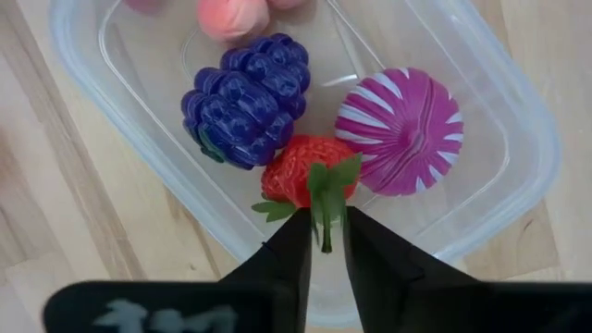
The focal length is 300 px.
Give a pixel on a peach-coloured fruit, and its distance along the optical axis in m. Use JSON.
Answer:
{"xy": [232, 18], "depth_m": 0.124}

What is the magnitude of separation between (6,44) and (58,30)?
33 millimetres

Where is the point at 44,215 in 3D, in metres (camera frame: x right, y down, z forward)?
(-0.158, 0.029, 0.185)

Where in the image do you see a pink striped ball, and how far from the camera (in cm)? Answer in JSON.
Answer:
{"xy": [402, 130], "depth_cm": 11.2}

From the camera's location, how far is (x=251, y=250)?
0.582ft

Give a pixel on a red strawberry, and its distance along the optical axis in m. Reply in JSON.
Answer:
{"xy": [298, 174], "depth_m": 0.120}

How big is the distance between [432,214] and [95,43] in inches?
8.14

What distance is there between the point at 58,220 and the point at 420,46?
0.233m

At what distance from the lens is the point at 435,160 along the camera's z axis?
0.378ft

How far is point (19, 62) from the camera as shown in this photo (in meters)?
0.167

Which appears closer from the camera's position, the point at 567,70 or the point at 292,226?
the point at 292,226

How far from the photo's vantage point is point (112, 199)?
179mm

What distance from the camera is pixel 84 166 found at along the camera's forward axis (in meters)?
0.176

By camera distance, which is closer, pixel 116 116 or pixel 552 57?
pixel 552 57

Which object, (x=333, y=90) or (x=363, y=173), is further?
(x=333, y=90)

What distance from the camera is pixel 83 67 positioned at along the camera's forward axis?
0.539 ft

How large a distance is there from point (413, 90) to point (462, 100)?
0.178ft

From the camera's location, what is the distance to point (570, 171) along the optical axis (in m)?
0.153

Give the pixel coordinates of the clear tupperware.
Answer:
[84,74]

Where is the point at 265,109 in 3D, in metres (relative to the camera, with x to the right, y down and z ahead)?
(-0.013, -0.023, 0.117)

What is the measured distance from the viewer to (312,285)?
7.03 inches
